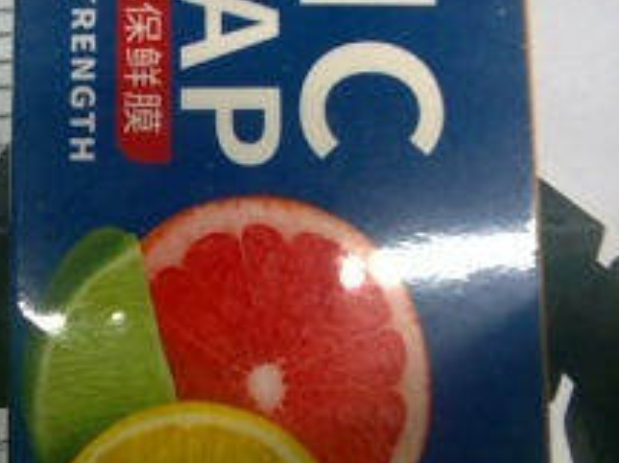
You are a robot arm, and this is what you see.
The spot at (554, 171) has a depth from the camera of 30cm.
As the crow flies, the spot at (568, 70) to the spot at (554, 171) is 6cm.
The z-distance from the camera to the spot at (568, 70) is 33cm.
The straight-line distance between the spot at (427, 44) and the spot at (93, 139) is 3cm.
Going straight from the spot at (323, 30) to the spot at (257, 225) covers 2cm.
